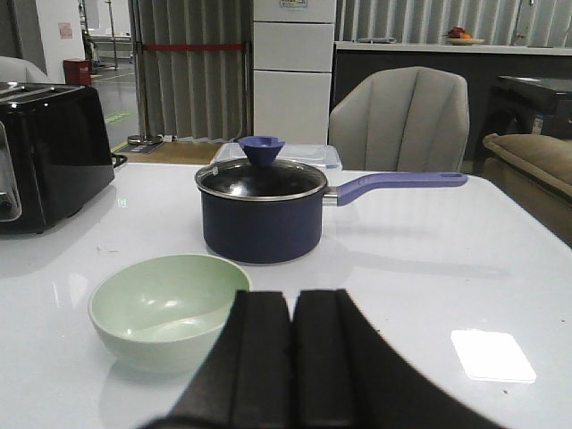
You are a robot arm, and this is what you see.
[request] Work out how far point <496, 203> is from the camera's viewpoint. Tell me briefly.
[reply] 0.748 m from the camera.
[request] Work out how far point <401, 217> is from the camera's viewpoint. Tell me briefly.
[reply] 0.682 m from the camera.
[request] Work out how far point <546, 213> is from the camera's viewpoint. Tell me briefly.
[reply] 1.277 m from the camera.
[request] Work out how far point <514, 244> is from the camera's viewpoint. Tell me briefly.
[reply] 0.608 m from the camera.
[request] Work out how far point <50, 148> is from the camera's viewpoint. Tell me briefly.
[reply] 0.592 m from the camera.
